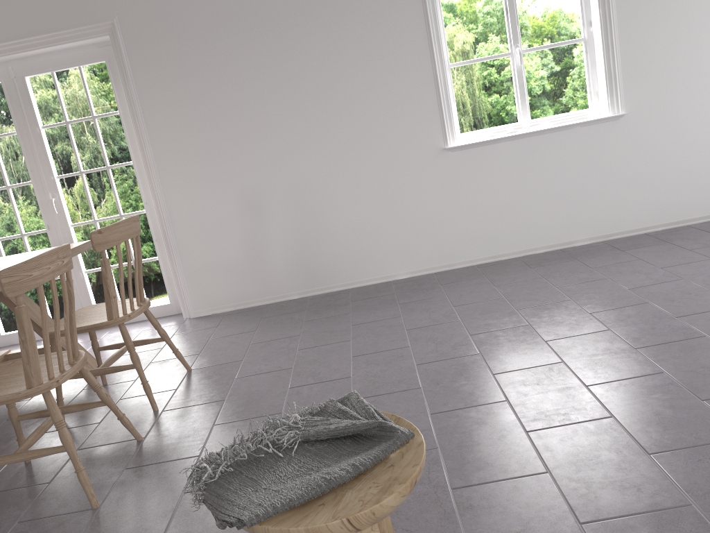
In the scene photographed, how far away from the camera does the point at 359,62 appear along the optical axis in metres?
4.11

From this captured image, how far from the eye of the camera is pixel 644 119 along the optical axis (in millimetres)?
4215

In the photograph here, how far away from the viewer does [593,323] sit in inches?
116

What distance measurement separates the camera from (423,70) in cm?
413

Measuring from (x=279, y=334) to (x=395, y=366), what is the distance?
3.38 feet

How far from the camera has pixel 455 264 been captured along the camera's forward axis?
442cm

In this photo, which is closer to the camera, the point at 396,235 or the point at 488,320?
the point at 488,320

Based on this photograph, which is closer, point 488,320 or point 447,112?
point 488,320

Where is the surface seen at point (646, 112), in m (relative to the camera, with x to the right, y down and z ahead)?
(1.99, -1.05, 4.20)

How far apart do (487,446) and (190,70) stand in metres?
3.19

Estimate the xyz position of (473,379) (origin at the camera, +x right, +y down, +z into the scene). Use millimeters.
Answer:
(501, 478, 2607)

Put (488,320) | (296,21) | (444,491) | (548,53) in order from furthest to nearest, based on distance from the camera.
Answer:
(548,53) > (296,21) > (488,320) > (444,491)

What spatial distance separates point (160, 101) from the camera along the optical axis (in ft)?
13.6

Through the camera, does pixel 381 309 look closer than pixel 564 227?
Yes

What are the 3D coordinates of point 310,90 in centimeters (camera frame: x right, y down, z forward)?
(-30, -119, 415)

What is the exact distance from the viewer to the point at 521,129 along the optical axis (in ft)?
14.4

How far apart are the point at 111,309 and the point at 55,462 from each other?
2.31 ft

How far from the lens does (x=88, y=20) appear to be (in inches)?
159

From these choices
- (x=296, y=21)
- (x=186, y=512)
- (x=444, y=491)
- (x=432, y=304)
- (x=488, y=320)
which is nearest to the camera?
(x=444, y=491)

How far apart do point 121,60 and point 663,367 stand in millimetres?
3693

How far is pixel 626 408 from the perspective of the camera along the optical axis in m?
2.15

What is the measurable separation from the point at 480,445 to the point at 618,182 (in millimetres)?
2888

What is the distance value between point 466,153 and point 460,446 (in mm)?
2587
